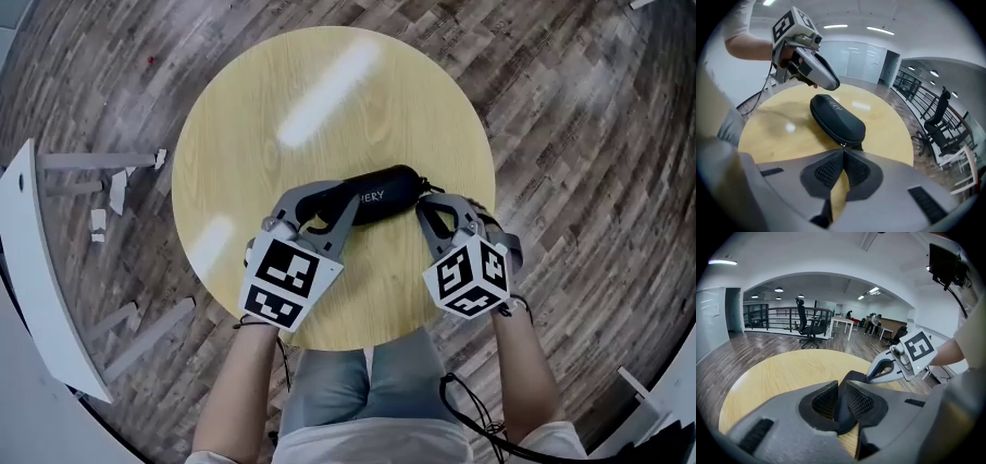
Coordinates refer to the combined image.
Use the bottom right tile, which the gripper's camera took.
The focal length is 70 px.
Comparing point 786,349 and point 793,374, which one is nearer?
point 793,374

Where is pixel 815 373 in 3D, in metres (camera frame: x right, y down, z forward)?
(-0.086, 0.085, 0.210)

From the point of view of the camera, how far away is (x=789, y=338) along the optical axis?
1.853 m

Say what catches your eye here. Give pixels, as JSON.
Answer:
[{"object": "black shell", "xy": [842, 409]}]

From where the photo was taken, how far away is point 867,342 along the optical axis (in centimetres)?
290.6

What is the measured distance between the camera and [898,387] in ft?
0.651

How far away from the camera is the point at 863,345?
8.234 feet

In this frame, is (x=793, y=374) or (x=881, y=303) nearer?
(x=793, y=374)

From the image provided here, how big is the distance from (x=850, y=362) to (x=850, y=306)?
6217 millimetres

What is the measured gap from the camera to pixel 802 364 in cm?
22.8

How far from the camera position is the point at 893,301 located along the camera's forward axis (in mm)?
3226

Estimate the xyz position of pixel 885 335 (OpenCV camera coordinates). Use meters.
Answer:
(2.968, -0.792, 4.070)

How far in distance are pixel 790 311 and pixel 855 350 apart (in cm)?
249.7

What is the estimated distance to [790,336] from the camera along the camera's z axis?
197.1 cm

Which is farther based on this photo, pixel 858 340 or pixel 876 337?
pixel 876 337

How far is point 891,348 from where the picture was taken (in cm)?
16.7

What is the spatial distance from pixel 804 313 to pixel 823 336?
3.251ft

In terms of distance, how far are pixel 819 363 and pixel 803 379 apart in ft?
0.288
